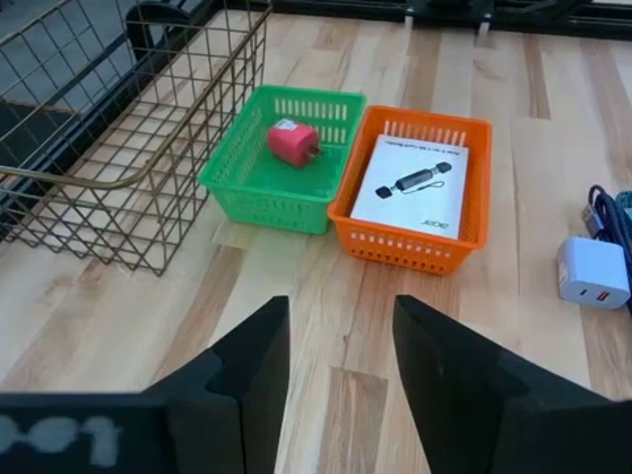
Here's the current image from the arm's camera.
Input: Camera-wise, pixel <123, 128> or pixel <519, 210>, which is closer?
A. pixel <519, 210> B. pixel <123, 128>
Output: A
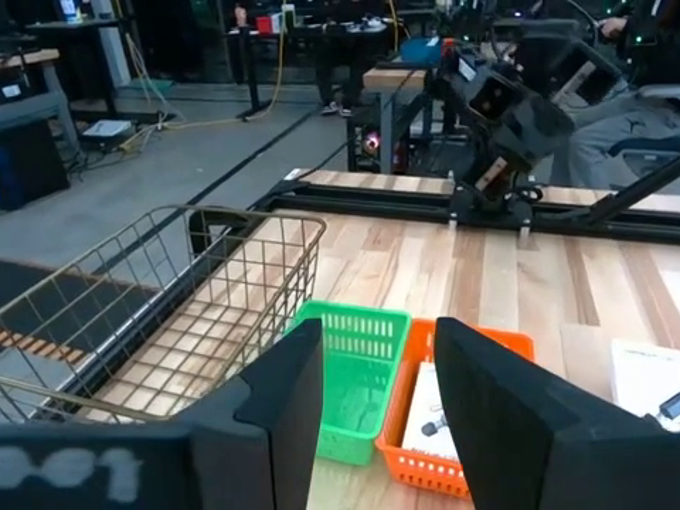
Input: Camera-wise, pixel <63, 34> or pixel <376, 75>, which is closer?
A. pixel <376, 75> B. pixel <63, 34>
Output: A
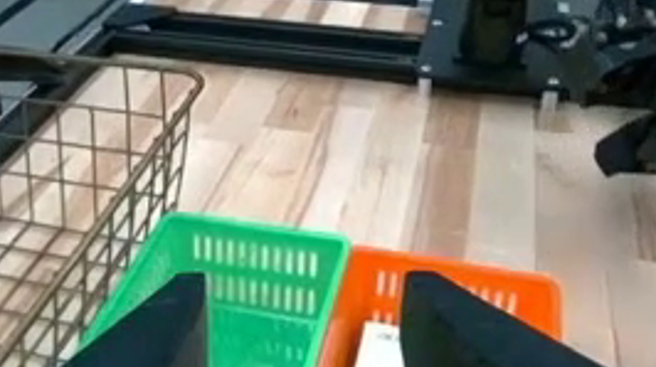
Input: Camera-wise, pixel <102, 72> or pixel <1, 336>, which is closer?
A. pixel <102, 72> B. pixel <1, 336>
Output: B
